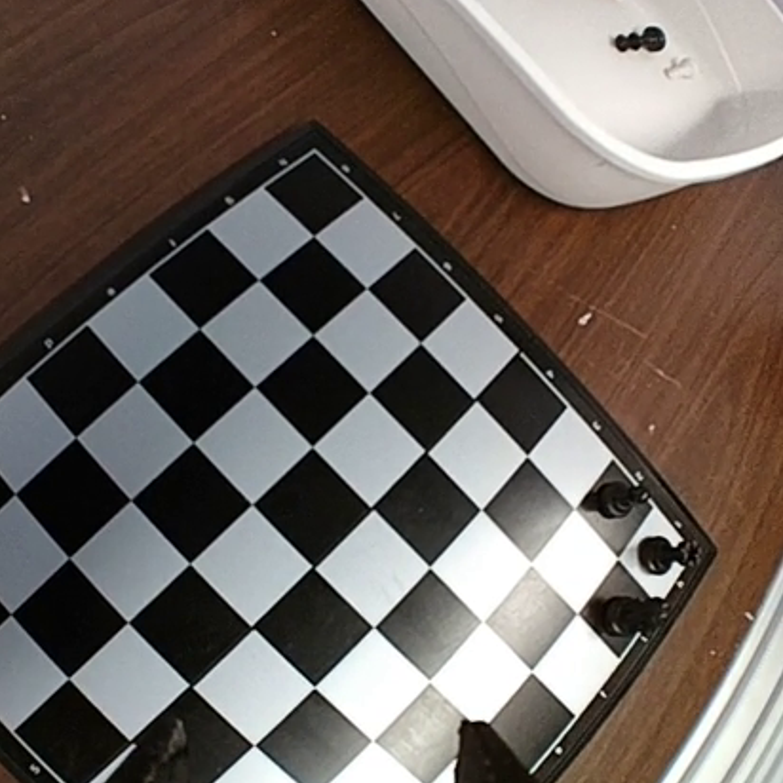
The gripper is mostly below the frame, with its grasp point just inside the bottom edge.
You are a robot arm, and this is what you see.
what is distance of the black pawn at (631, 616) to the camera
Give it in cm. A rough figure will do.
23 cm
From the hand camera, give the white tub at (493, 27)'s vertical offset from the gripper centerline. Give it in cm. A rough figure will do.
up 14 cm
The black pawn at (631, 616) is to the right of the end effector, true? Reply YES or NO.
YES
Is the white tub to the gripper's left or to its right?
right
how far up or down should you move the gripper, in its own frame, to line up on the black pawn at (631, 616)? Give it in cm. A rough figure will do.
down 8 cm
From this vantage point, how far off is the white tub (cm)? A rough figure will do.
23 cm
